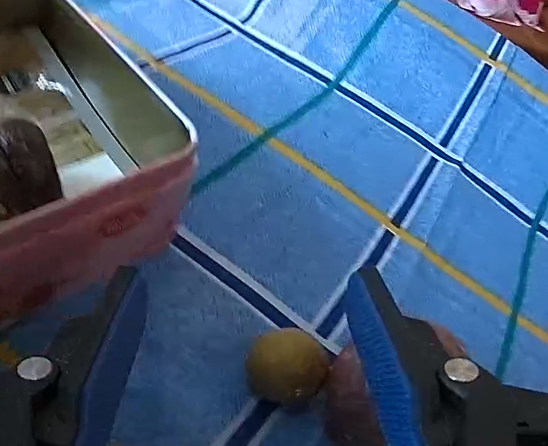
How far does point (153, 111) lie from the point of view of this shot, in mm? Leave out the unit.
159
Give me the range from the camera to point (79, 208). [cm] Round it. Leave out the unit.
12
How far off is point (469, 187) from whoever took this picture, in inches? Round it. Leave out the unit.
10
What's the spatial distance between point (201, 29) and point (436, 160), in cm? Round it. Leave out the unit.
17
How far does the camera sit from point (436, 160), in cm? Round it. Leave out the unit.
27
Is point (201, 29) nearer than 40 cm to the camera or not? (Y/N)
Y
